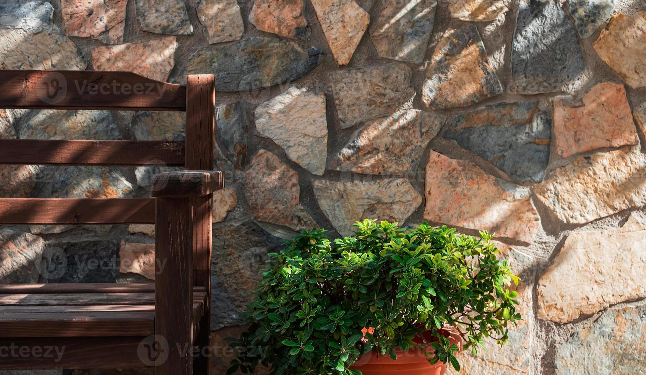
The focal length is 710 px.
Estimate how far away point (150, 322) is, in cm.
149.2
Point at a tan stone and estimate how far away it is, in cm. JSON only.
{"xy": [477, 199], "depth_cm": 207.4}
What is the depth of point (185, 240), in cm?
147.6
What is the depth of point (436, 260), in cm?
173.3
